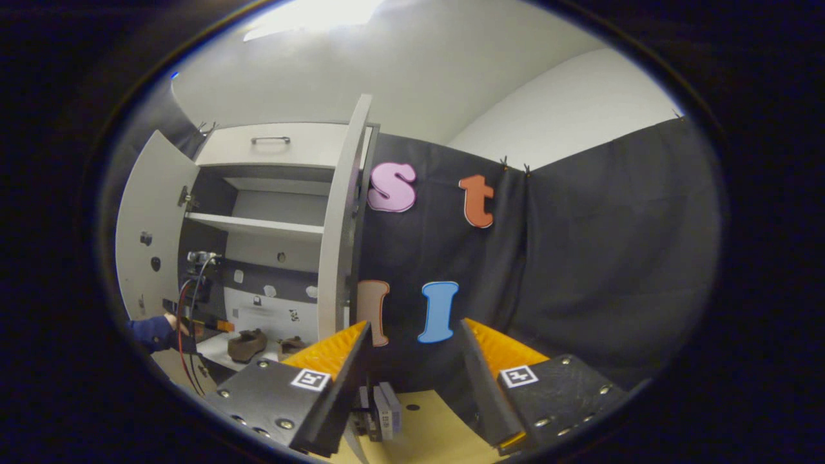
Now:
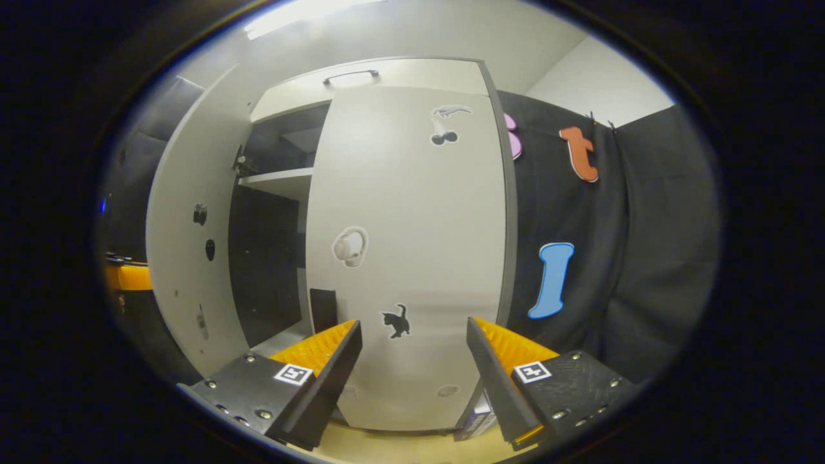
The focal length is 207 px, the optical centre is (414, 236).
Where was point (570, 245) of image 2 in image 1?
[454, 283]
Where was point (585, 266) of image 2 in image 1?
[473, 301]
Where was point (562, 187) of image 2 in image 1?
[449, 234]
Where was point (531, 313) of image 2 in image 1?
[420, 338]
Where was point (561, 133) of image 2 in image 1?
[460, 182]
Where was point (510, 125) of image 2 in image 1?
[410, 177]
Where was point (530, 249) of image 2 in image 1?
[413, 287]
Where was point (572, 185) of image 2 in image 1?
[461, 231]
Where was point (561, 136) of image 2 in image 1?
[459, 185]
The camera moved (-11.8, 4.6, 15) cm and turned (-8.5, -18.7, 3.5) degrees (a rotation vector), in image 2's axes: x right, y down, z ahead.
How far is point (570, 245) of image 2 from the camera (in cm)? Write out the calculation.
Same point in image 1: (454, 283)
Lens distortion: too large to triangulate
Depth by eye ≈ 56.4 cm
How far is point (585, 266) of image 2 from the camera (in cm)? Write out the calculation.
Same point in image 1: (473, 301)
Lens distortion: too large to triangulate
Depth by eye ≈ 56.3 cm
